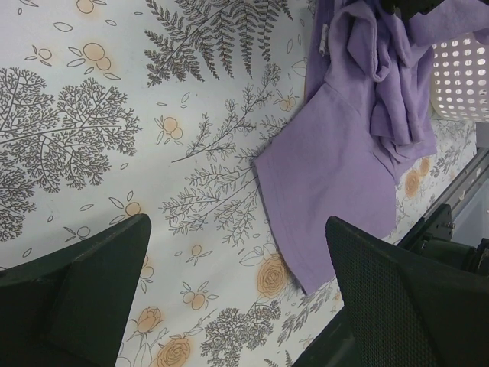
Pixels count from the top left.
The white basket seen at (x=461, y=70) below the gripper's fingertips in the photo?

No.

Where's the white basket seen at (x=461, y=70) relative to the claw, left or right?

Right.

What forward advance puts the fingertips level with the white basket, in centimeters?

24.2 centimeters.

